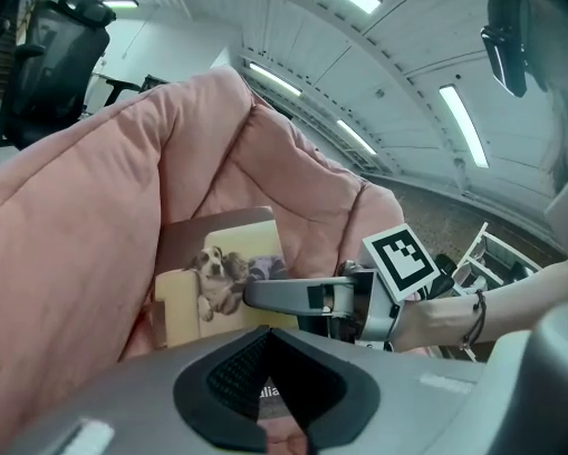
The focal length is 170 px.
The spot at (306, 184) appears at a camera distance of 39.1 cm.
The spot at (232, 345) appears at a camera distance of 7.3 cm.
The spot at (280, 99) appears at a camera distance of 422.5 cm.
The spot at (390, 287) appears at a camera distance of 12.6 cm.
